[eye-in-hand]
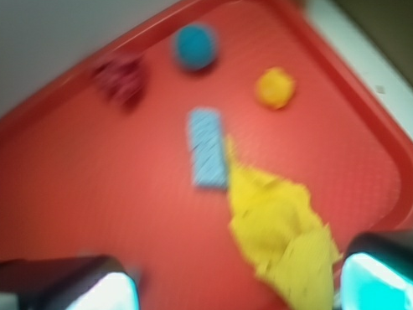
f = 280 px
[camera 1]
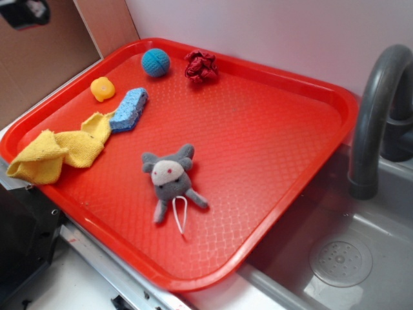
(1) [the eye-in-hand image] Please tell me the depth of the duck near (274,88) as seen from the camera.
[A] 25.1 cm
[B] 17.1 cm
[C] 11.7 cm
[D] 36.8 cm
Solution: A
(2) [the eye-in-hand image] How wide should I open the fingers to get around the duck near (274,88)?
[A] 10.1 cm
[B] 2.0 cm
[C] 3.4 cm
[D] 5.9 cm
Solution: C
